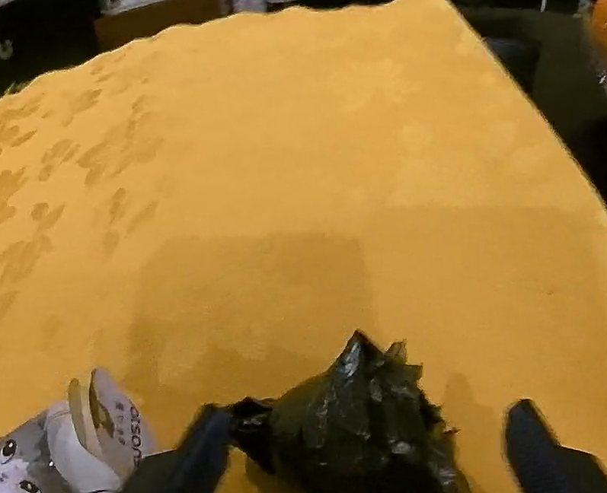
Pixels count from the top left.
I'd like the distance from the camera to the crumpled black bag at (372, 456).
approximately 8.4 cm

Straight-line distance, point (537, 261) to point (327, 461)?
approximately 12.3 cm

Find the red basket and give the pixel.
I can't tell, because I don't see any red basket.

